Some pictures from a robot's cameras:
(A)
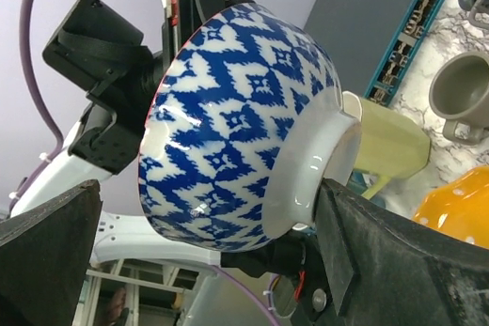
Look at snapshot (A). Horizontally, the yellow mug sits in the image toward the right.
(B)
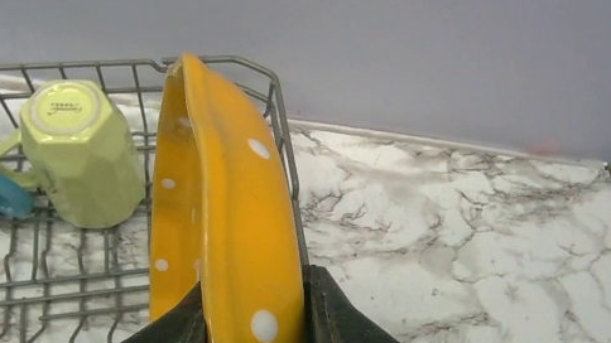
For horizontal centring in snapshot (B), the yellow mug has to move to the right.
